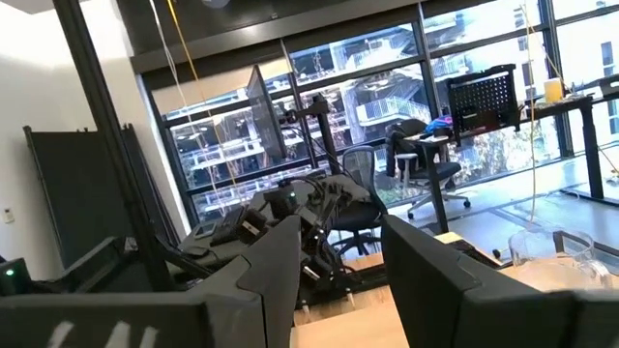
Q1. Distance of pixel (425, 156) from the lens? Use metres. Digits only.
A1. 3.13

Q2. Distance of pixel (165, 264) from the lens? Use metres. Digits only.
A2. 0.72

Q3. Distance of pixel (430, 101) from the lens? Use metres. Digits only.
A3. 3.99

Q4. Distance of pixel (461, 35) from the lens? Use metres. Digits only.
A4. 3.95

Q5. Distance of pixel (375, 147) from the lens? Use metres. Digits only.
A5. 3.90

